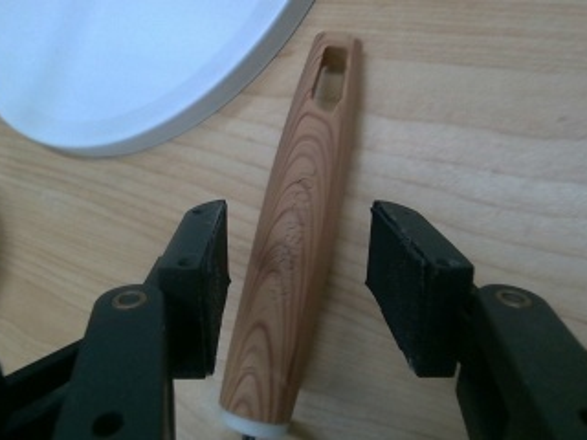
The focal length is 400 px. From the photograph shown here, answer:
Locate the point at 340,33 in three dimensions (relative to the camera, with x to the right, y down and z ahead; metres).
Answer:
(0.015, -0.060, 0.129)

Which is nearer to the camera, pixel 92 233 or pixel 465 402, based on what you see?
pixel 465 402

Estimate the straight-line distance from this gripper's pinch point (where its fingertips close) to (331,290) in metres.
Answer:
0.027

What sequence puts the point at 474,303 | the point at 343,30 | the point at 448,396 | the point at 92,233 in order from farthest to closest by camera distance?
the point at 92,233 > the point at 343,30 > the point at 448,396 > the point at 474,303

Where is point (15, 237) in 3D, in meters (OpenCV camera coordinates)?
(-0.136, 0.009, 0.188)

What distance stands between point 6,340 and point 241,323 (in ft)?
0.459

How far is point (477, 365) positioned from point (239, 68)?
0.120 meters

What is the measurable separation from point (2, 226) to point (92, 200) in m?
0.060

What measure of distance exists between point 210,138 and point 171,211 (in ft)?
0.108

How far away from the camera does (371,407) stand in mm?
124

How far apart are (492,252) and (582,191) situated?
2.8 centimetres

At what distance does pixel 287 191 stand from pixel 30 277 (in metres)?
0.141

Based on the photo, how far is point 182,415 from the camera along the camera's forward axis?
0.146m

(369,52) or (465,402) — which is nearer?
(465,402)

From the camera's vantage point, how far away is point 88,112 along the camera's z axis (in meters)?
0.166

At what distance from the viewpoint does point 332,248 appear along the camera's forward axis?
0.132 meters

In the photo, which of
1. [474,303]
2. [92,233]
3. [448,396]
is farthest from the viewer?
[92,233]

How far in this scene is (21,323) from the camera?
0.179 meters

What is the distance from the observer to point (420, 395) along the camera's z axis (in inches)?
4.70

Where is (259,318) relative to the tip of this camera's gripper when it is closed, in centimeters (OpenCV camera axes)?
(-1.3, 2.1, 0.0)

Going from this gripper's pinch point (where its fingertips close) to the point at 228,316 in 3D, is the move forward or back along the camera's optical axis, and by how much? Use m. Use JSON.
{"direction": "forward", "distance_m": 0.030}

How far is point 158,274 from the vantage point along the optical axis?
0.072 metres

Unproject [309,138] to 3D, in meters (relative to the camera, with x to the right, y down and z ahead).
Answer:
(0.005, -0.024, 0.120)

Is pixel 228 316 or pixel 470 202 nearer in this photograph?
pixel 470 202

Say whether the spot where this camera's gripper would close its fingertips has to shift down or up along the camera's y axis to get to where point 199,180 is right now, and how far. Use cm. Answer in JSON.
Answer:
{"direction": "up", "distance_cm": 2.2}

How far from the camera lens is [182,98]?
14.9 centimetres

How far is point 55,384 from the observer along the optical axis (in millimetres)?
61
